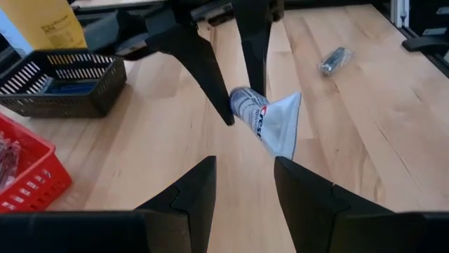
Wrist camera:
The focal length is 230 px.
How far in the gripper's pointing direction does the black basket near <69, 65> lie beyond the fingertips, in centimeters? Estimated 27.5 centimeters.
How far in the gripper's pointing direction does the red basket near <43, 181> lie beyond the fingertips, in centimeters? Estimated 8.7 centimeters.
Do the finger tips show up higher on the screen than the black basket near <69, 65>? No.
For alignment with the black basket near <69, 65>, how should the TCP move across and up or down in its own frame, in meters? Go 0.263 meters to the left and 0.027 meters up.
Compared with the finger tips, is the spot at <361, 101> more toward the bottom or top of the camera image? The spot at <361, 101> is closer to the top edge than the finger tips.
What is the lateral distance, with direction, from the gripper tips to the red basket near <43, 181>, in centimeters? Approximately 18.5 centimeters to the left.
